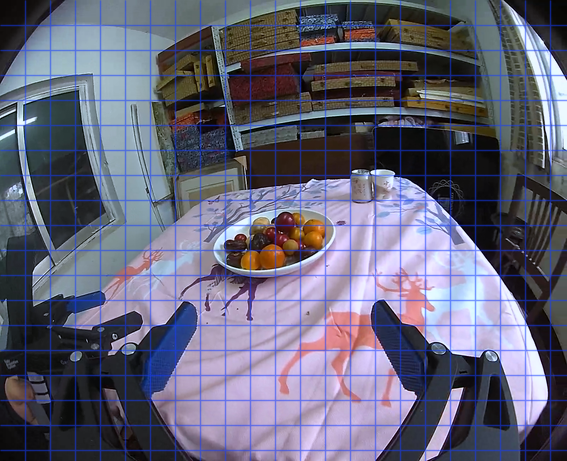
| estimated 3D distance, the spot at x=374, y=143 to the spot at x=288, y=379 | 1.293 m |
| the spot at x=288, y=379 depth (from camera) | 0.210 m |
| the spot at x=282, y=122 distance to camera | 1.301 m |
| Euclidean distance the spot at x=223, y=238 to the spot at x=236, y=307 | 0.203 m |
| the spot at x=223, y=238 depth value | 0.494 m |
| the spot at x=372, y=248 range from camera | 0.402 m |
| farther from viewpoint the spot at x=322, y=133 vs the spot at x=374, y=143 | The spot at x=322, y=133 |
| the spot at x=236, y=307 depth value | 0.339 m |
